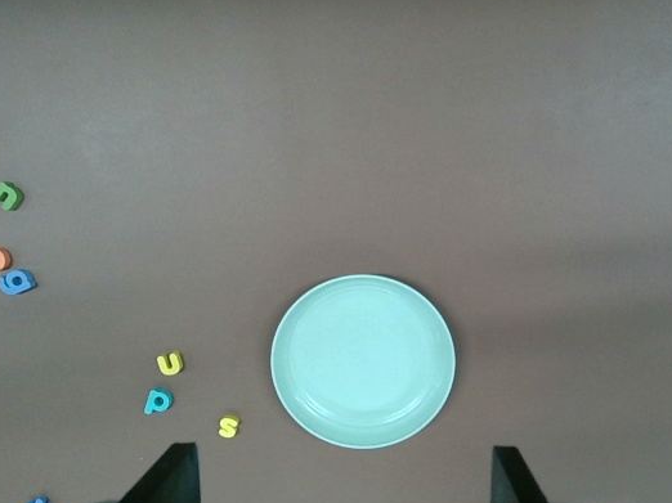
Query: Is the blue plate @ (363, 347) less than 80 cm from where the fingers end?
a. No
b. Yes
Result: b.
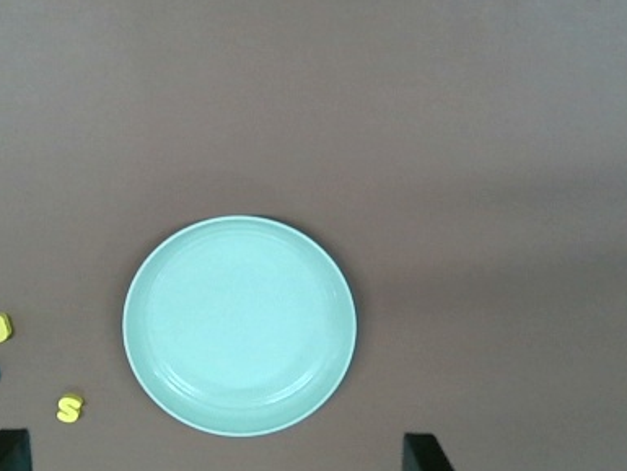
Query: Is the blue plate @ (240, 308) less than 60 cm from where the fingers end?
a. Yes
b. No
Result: a.
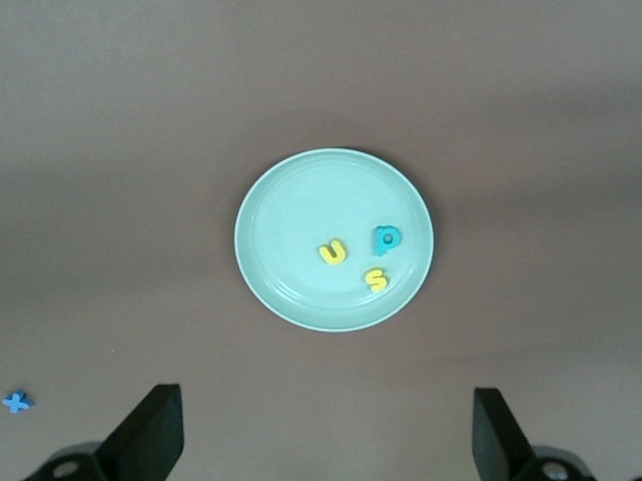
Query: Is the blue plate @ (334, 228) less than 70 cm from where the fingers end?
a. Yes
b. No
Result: a.
